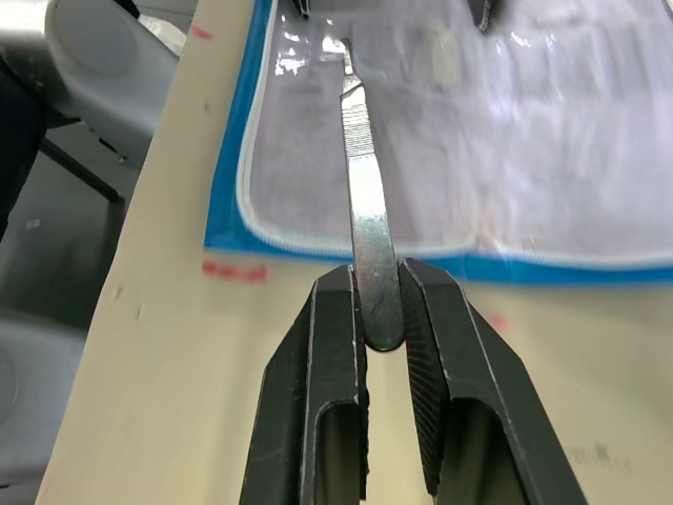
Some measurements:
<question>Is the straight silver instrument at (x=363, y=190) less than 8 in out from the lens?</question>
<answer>Yes.</answer>
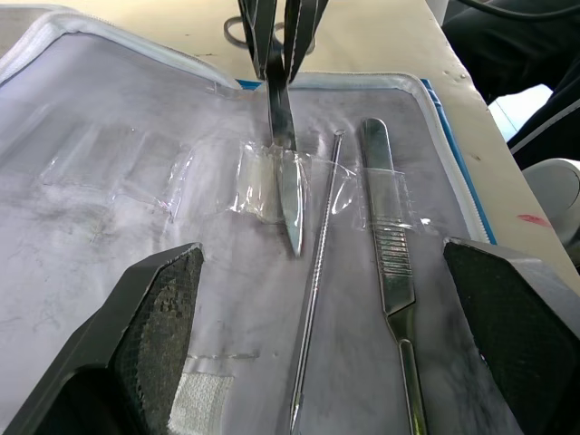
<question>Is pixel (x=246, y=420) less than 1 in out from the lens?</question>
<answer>No.</answer>
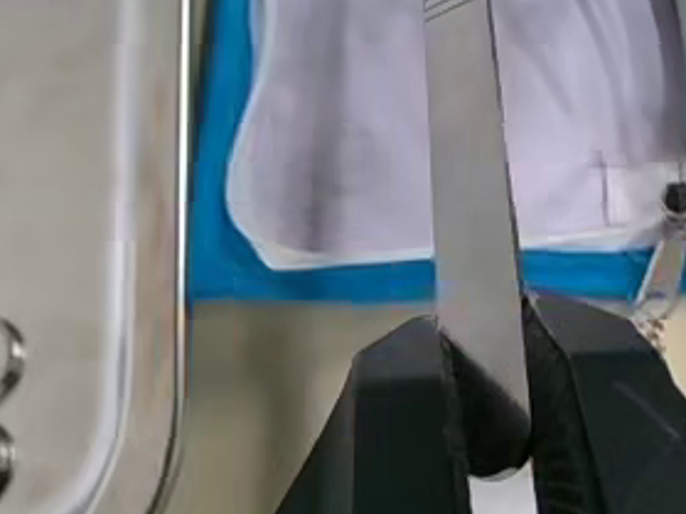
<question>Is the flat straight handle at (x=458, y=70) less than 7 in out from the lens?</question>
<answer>Yes.</answer>
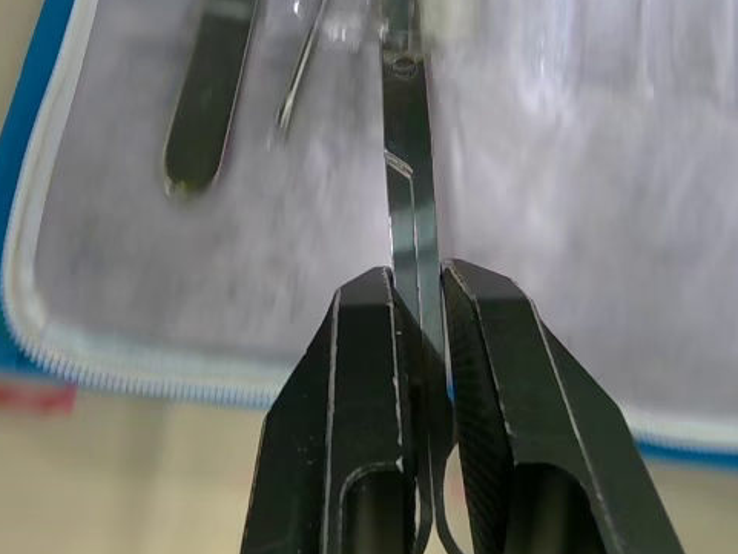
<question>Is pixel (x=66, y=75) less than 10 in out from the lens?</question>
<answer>Yes.</answer>
